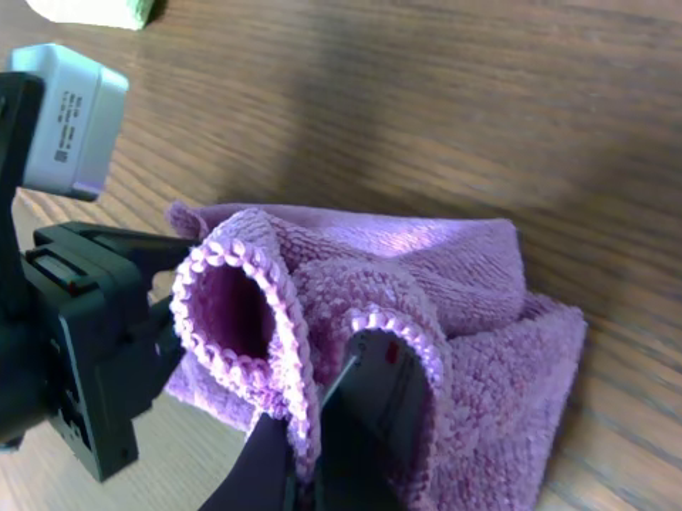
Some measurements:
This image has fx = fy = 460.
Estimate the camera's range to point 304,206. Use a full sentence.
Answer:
Point 304,206 is at a depth of 22.2 centimeters.
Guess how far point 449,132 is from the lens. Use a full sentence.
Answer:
Point 449,132 lies at roughly 19.4 centimeters from the camera.
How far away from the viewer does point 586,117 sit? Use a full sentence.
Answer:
Point 586,117 lies at roughly 17.1 centimeters from the camera.
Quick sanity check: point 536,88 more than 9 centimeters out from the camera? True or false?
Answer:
True
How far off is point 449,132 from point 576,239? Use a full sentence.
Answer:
Going straight from point 576,239 to point 449,132 covers 6.4 centimeters.
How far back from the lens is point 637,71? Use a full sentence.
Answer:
Point 637,71 has a depth from the camera of 16.6 centimeters.
